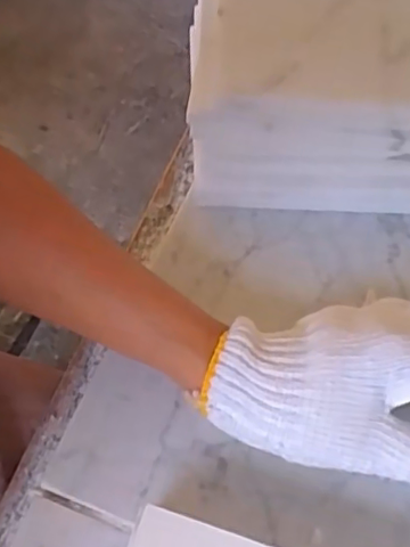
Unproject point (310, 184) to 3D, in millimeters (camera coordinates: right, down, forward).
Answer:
(66, -56, 407)

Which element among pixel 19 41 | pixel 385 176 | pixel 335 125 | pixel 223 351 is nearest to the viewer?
pixel 223 351

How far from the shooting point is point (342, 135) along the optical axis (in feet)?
1.240

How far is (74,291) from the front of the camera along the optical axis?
1.042 ft

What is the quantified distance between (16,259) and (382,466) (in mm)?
197

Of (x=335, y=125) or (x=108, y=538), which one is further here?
(x=335, y=125)

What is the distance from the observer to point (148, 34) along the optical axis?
173.0cm

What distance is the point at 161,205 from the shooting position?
0.432 metres

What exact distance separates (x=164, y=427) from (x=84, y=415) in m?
0.044

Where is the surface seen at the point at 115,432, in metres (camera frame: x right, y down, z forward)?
(-0.046, 0.082, 0.340)

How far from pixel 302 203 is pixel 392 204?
5.8 centimetres

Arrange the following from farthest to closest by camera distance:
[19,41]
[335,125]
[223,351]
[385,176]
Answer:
1. [19,41]
2. [385,176]
3. [335,125]
4. [223,351]

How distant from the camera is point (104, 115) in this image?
1.586 metres

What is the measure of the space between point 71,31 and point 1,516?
5.275 feet

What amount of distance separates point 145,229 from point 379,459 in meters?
0.206

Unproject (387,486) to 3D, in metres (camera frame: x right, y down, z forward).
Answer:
(0.092, 0.107, 0.331)

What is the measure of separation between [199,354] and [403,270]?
0.522 ft

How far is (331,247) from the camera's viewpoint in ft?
1.332

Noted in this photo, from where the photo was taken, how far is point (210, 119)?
0.373 m

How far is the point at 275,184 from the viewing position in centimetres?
40.7

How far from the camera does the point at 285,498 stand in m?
0.326

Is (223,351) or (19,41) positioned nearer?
(223,351)

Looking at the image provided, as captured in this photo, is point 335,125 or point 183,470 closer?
point 183,470
